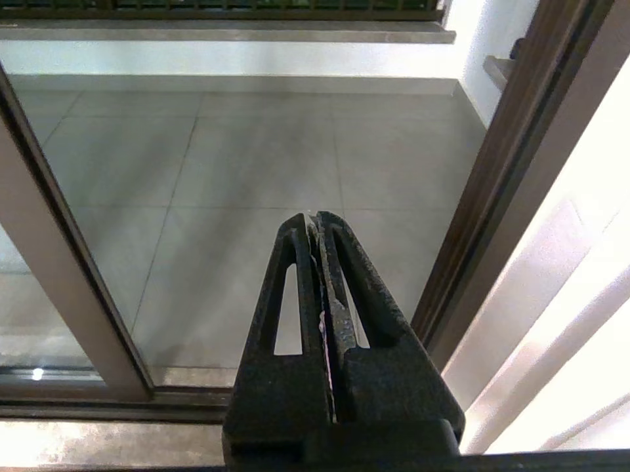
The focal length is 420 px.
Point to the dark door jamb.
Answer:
(487, 196)

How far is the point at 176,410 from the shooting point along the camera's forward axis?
1085 millimetres

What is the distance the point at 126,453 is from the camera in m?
1.020

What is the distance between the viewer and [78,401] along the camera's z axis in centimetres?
109.0

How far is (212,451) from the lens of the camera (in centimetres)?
102.3

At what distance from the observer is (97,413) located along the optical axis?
107.6cm

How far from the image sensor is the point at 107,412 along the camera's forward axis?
107.7 centimetres

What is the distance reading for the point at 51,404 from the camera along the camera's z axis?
108.1cm
